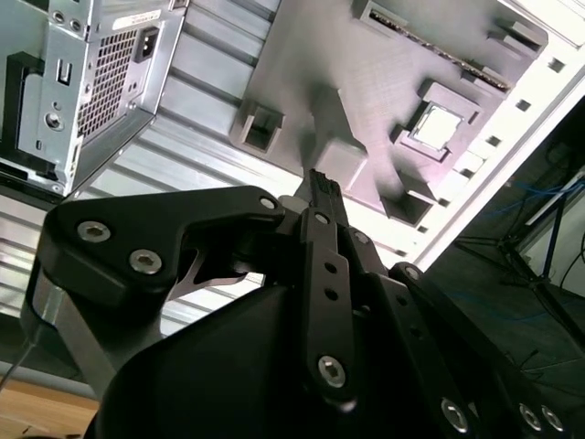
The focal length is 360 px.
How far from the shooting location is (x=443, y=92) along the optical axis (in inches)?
12.50

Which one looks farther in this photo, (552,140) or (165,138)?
(552,140)

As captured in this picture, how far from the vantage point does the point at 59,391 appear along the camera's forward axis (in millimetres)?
940

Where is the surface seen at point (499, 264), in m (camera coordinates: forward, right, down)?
(1.481, 0.858, 0.195)

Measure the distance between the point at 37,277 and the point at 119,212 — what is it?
0.021 meters

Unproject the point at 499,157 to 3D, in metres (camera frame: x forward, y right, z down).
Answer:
(0.370, 0.214, -0.062)

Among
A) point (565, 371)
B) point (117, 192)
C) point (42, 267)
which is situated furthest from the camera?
point (565, 371)

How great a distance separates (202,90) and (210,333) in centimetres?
31.0

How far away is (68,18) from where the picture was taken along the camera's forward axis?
15.2 centimetres

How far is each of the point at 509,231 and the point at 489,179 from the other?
1227 millimetres

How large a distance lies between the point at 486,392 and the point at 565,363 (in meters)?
2.394

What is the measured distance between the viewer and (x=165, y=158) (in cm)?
37.4

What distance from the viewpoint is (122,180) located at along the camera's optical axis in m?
0.388

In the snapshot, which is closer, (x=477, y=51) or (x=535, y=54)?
(x=535, y=54)

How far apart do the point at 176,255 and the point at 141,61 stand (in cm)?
25.3

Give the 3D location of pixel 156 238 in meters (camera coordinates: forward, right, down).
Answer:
(0.081, -0.030, 0.005)

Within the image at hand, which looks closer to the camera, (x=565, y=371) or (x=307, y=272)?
(x=307, y=272)

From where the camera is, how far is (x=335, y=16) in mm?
297

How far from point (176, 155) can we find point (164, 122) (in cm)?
3.5

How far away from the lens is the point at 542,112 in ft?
1.131

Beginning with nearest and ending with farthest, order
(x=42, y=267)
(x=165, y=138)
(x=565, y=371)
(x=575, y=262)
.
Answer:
(x=42, y=267) < (x=165, y=138) < (x=575, y=262) < (x=565, y=371)

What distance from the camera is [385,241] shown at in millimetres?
431

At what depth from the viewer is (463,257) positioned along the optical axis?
1498 millimetres
